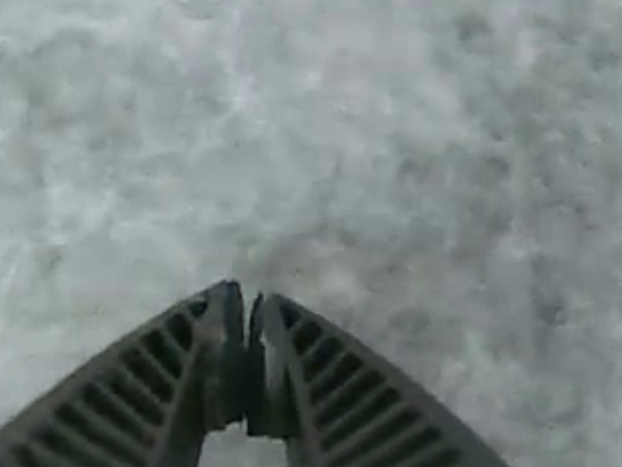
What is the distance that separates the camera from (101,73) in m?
0.157

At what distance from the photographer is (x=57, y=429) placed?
9.7 cm

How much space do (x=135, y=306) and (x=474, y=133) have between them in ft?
0.225

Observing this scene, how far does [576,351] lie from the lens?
16.4 centimetres

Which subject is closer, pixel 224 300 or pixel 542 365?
pixel 224 300

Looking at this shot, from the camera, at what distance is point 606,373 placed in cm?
16.4

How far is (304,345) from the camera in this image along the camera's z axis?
0.122 meters

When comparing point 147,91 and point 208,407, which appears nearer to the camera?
point 208,407

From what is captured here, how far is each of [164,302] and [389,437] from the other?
0.060m

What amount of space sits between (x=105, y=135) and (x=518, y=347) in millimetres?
81

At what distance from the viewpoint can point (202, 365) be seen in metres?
0.116

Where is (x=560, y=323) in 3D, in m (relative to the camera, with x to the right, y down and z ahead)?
(0.045, 0.016, 0.164)

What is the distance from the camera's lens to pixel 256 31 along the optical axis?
16.3 cm

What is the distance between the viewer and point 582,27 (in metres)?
0.175

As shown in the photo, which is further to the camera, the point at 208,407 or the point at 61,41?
the point at 61,41

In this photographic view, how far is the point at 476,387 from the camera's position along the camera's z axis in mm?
159

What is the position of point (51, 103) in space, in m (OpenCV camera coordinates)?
(-0.044, -0.022, 0.154)

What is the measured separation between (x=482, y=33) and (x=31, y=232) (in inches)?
3.53

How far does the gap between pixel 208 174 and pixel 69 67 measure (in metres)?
0.030

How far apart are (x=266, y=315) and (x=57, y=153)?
0.172 feet

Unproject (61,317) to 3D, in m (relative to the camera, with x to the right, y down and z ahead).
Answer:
(-0.040, 0.013, 0.149)
